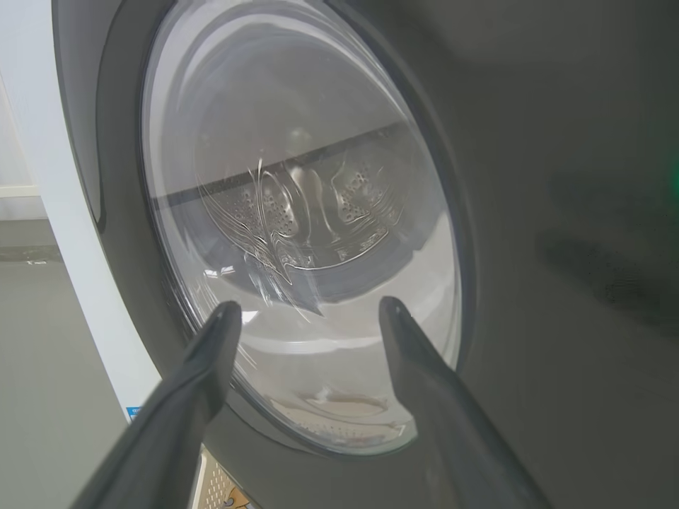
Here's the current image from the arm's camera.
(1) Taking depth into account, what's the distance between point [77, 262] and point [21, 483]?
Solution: 41.6 cm
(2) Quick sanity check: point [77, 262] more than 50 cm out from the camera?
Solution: no
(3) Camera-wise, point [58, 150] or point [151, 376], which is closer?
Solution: point [58, 150]
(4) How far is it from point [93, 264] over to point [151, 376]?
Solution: 18.4 cm
